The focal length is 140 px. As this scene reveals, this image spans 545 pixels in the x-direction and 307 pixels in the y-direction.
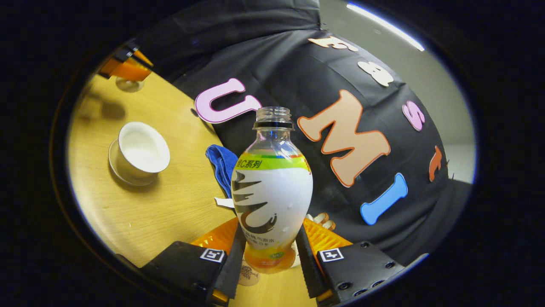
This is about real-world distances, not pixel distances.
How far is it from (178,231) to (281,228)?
0.18 metres

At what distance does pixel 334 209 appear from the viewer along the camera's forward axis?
0.51m

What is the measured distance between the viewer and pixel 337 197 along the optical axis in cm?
51.7

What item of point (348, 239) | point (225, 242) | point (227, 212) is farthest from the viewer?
point (348, 239)

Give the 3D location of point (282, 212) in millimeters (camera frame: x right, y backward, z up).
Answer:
(6, -83, -42)

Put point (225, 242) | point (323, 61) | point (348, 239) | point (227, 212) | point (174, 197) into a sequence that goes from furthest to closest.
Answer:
1. point (323, 61)
2. point (348, 239)
3. point (227, 212)
4. point (174, 197)
5. point (225, 242)

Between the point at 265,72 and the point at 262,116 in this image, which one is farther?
the point at 265,72

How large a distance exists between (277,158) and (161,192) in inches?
8.81

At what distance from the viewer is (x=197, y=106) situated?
0.61m

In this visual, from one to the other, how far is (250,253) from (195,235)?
0.457 feet

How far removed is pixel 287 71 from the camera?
0.63 metres

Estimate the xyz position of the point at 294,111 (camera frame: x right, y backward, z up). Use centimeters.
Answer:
(10.3, -59.0, 23.3)

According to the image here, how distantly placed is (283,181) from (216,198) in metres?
0.29

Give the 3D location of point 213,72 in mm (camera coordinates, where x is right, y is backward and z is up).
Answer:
(-378, -659, 608)

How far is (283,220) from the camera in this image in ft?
0.28

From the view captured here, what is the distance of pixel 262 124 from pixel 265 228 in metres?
0.08

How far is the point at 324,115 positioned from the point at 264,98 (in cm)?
31.7

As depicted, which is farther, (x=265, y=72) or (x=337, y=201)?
(x=265, y=72)

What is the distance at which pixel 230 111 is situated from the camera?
636 mm

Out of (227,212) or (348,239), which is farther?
(348,239)

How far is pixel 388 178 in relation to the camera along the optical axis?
18.27 inches

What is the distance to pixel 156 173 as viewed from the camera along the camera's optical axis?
0.19 m

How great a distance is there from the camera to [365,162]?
1.637 feet
